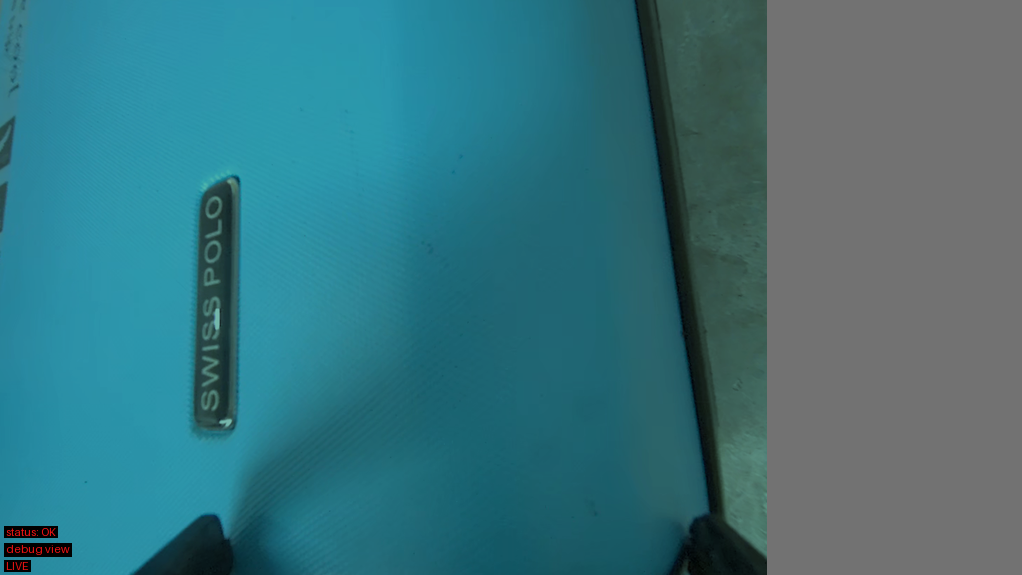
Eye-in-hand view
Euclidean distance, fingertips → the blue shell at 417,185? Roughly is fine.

About 7 cm straight-line.

